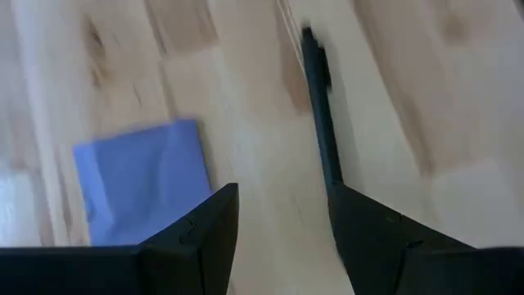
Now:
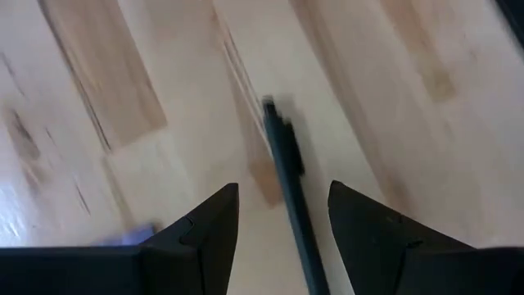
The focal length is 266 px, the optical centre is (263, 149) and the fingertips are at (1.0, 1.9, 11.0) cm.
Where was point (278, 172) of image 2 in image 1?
[309, 86]
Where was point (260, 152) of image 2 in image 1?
[295, 70]
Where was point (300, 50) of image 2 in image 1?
out of view
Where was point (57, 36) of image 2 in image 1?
out of view
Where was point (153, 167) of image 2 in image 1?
[202, 73]
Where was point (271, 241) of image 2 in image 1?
[297, 145]
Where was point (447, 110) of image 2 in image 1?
[458, 51]
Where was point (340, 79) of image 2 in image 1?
[368, 17]
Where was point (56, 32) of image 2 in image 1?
out of view
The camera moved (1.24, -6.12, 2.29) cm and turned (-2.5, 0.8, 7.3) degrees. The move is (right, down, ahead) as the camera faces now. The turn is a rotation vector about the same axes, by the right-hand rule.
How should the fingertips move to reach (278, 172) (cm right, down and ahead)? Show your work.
Match in image 1: (309, 86)
Lens distortion: small
Corrected for the turn = (309, 86) rotated by (2.5, -0.8, -7.3) degrees = (297, 69)
Disparity in y = 69 − 172 = -103 px
Pixels from centre = 69 − 149 = -80 px
Depth = (focal length × move down − pixels from centre × move ahead) ÷ disparity = (266 × (-6.12) − (-80) × 2.29) ÷ (-103) = (-1627.92 − (-183.2)) ÷ (-103) = -1444.72 ÷ (-103) = 14.0 cm
Right of the camera = (x − centre x) × depth ÷ focal length = (278 − 263) × 14.0 ÷ 266 = 0.8 cm
Down from the camera = (y − centre y) × depth ÷ focal length = (172 − 149) × 14.0 ÷ 266 = 1.2 cm
Offset = (right, down, depth) − fingertips = (0.8, 1.2, 14.0) − (1.0, 1.9, 11.0) = (-0.2, -0.7, 3.0) cm
Between the fingers? no
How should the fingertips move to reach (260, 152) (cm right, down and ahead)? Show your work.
Match in image 1: (295, 70)
Lens distortion: small
Corrected for the turn = (295, 70) rotated by (2.5, -0.8, -7.3) degrees = (281, 54)
Disparity in y = 54 − 152 = -98 px
Pixels from centre = 54 − 149 = -95 px
Depth = (focal length × move down − pixels from centre × move ahead) ÷ disparity = (266 × (-6.12) − (-95) × 2.29) ÷ (-98) = (-1627.92 − (-217.55)) ÷ (-98) = -1410.37 ÷ (-98) = 14.4 cm
Right of the camera = (x − centre x) × depth ÷ focal length = (260 − 263) × 14.4 ÷ 266 = -0.2 cm
Down from the camera = (y − centre y) × depth ÷ focal length = (152 − 149) × 14.4 ÷ 266 = 0.2 cm
Offset = (right, down, depth) − fingertips = (-0.2, 0.2, 14.4) − (1.0, 1.9, 11.0) = (-1.2, -1.7, 3.4) cm
Between the fingers? no
